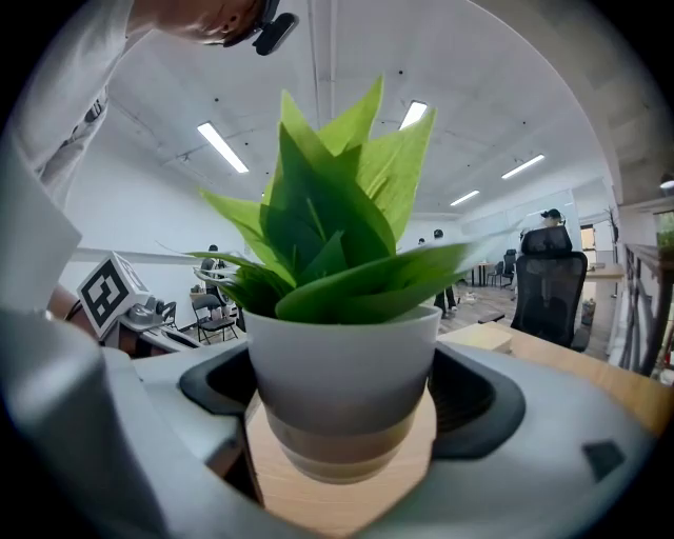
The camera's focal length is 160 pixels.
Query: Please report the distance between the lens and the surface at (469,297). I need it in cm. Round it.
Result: About 325 centimeters.
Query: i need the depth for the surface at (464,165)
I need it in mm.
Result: About 3362 millimeters.
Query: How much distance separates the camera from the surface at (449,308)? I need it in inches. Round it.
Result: About 108 inches.
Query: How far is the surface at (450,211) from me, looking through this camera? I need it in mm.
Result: About 5097 millimeters.
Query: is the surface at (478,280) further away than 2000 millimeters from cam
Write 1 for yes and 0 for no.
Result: 1
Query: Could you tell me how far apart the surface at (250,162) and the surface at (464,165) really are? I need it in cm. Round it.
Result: About 553 centimeters.
